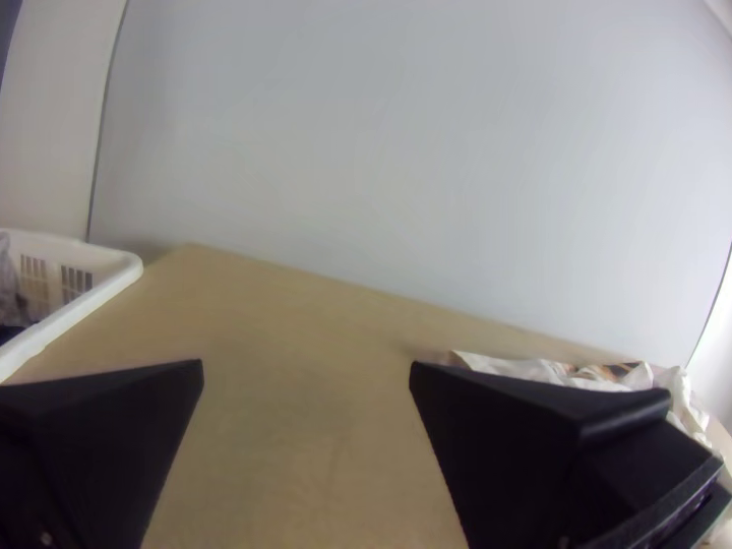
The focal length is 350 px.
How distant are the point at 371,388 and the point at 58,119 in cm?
97.4

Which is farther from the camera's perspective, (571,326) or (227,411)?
(571,326)

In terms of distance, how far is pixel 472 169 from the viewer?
623 millimetres

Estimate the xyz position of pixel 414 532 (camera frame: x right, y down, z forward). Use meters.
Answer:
(0.038, 0.158, 0.175)

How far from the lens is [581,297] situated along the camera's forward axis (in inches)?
27.75

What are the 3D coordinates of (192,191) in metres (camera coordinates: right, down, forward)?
(-0.351, -0.175, 0.645)

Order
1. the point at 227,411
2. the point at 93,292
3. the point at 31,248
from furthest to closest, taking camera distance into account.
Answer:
the point at 31,248 > the point at 93,292 > the point at 227,411

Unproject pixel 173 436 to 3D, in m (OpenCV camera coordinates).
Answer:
(-0.050, 0.044, 0.076)

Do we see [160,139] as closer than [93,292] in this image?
No

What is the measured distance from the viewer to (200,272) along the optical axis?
407mm

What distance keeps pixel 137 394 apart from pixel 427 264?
2.131 feet

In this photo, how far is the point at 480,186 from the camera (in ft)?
2.076

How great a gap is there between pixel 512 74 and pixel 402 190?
333 mm

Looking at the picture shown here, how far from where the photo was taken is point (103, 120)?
58.5 centimetres

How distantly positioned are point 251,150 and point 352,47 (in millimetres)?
279

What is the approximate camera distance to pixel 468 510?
0.231 ft

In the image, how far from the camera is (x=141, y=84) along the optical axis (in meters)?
0.561

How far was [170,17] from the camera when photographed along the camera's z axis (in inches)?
20.09

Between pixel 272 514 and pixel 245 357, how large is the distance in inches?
6.02

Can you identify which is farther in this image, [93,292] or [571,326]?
[571,326]

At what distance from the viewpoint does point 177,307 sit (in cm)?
32.2

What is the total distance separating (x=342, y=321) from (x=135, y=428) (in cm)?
34.3

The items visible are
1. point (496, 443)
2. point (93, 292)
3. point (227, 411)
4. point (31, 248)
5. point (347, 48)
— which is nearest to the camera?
point (496, 443)
